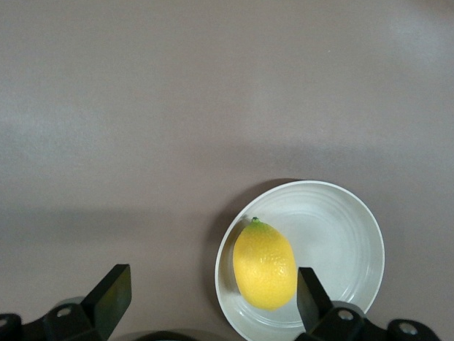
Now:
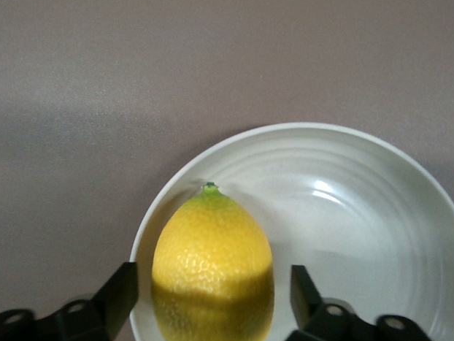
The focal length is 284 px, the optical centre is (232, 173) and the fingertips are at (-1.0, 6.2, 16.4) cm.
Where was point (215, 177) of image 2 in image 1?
[254, 212]
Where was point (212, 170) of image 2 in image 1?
[252, 209]
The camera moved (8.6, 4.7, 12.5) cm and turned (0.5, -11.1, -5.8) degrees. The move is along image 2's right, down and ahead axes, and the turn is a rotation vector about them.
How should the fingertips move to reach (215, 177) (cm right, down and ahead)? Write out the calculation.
Same point in image 1: (254, 212)
Lens distortion: small
Corrected for the turn = (254, 212) rotated by (-0.5, 11.1, 5.8) degrees = (306, 221)
Shift in x = 306 - 215 = 91 px
Pixels from centre = 306 - 232 = 74 px
Depth = (focal length · move right - pixels from centre · move ahead) / shift = (284 · 8.6 - 74 · 12.5) / 91 = (2442.4 - 925) / 91 = 1517.4 / 91 = 16.7 cm
Right of the camera = (x - centre x) · depth / focal length = (215 - 232) · 16.7 / 284 = -1.0 cm
Down from the camera = (y - centre y) · depth / focal length = (177 - 173) · 16.7 / 284 = 0.2 cm
Offset = (right, down, depth) - fingertips = (-1.0, 0.2, 16.7) - (-1.0, 6.2, 16.4) = (0.0, -6.0, 0.3) cm
Would closing now pinch that exact spot? no
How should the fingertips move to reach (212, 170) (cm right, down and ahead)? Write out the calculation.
Same point in image 1: (252, 209)
Lens distortion: small
Corrected for the turn = (252, 209) rotated by (-0.5, 11.1, 5.8) degrees = (305, 217)
Shift in x = 305 - 212 = 93 px
Pixels from centre = 305 - 232 = 73 px
Depth = (focal length · move right - pixels from centre · move ahead) / shift = (284 · 8.6 - 73 · 12.5) / 93 = (2442.4 - 912.5) / 93 = 1529.9 / 93 = 16.5 cm
Right of the camera = (x - centre x) · depth / focal length = (212 - 232) · 16.5 / 284 = -1.2 cm
Down from the camera = (y - centre y) · depth / focal length = (170 - 173) · 16.5 / 284 = -0.2 cm
Offset = (right, down, depth) - fingertips = (-1.2, -0.2, 16.5) - (-1.0, 6.2, 16.4) = (-0.2, -6.4, 0.1) cm
Would closing now pinch that exact spot? no
